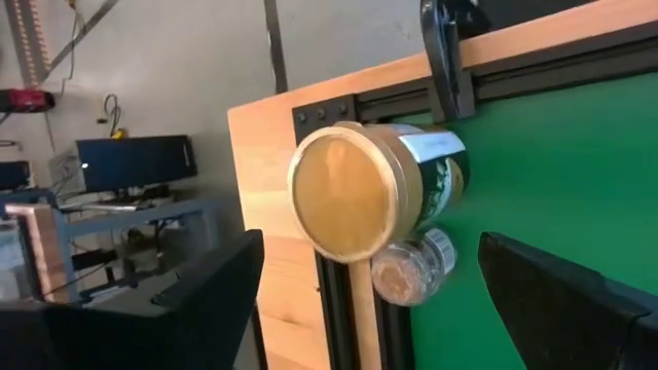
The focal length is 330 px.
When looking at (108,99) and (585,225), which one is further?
(108,99)

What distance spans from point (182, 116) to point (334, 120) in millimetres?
1988

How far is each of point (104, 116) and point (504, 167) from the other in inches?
127.18

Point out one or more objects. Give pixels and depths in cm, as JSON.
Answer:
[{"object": "smaller jar", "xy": [413, 269], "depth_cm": 18.8}, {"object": "dark clamp", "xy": [444, 57], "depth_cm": 17.9}, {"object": "tan-capped spice jar", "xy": [355, 190], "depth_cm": 13.1}]

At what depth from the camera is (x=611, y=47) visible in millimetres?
150

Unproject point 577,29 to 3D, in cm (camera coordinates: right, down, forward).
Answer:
(12.0, -7.8, 16.1)

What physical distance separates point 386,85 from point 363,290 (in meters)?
0.161

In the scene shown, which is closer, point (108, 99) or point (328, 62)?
point (328, 62)

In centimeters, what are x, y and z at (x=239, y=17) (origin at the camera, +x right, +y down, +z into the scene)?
(-43.6, -79.7, 154.9)

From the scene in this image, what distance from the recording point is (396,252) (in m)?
0.195

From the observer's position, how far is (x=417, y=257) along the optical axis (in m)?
0.191

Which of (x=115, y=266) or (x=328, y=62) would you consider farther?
(x=115, y=266)

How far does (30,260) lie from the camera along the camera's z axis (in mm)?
1151

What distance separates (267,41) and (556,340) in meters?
1.583

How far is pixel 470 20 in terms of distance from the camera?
187 mm

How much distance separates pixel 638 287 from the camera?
0.558 ft

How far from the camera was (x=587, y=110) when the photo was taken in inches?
6.70

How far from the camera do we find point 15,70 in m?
3.705
